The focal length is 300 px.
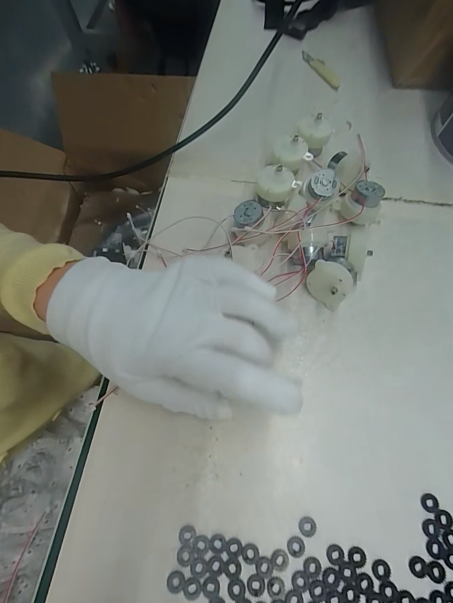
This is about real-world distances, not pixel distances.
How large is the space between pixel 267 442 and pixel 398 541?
0.096 meters

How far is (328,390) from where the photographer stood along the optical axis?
8.65 inches

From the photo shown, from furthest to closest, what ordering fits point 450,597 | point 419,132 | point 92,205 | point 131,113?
point 92,205 > point 131,113 > point 419,132 > point 450,597

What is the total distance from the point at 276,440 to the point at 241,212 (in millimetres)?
176

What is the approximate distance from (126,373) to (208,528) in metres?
0.112

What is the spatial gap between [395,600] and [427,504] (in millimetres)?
57

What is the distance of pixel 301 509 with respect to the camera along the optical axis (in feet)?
0.629

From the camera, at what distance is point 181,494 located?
0.194 meters

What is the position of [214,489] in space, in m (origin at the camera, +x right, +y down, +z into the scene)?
(-0.008, 0.125, 0.196)

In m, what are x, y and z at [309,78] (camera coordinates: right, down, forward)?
(0.096, -0.258, 0.343)

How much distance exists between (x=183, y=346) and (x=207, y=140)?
24.0 centimetres

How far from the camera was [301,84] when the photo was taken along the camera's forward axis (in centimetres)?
34.1

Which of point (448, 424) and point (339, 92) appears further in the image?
point (339, 92)

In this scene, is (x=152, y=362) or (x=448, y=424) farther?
(x=448, y=424)

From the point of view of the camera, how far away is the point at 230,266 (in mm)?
204

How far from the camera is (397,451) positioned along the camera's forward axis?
0.668 feet

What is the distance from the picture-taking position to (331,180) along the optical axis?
0.253 meters

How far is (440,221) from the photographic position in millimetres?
269

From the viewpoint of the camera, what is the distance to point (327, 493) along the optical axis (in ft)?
0.640

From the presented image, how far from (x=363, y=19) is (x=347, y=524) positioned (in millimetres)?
565

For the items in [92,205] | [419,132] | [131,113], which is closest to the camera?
[419,132]

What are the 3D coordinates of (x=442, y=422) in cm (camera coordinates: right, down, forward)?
(15.3, 8.6, 21.0)

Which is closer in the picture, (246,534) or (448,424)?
(246,534)
